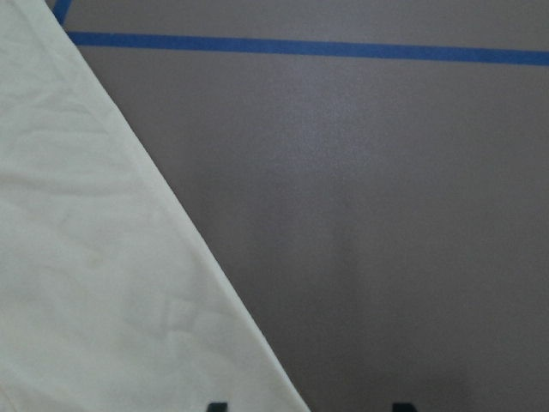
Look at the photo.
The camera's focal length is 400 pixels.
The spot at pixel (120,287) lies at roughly 7.2 inches from the camera.
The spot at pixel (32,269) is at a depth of 7.3 inches.
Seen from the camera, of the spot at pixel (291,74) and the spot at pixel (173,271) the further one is the spot at pixel (291,74).
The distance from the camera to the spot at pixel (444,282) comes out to 7.1 inches.
